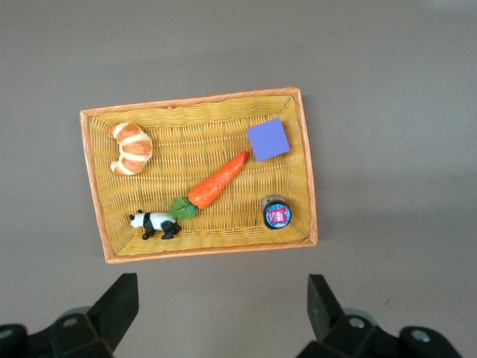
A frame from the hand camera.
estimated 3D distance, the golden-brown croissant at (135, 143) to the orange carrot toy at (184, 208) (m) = 0.15
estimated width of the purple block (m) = 0.06
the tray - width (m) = 0.28
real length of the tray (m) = 0.40
